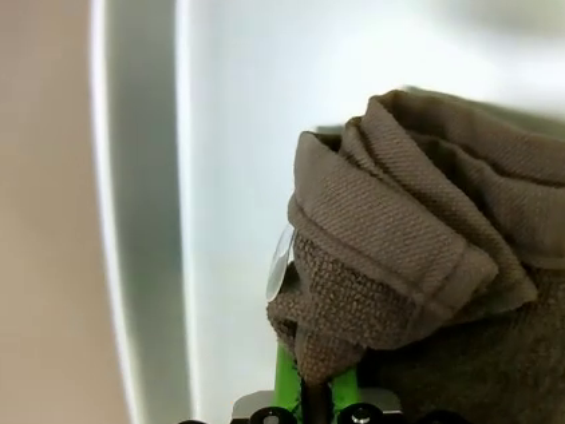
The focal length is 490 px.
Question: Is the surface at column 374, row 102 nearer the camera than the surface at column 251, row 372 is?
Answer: yes

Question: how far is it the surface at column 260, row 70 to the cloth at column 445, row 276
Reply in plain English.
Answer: It comes to 3.3 in.

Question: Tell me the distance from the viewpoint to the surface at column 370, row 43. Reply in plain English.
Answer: Roughly 5.2 in from the viewpoint.

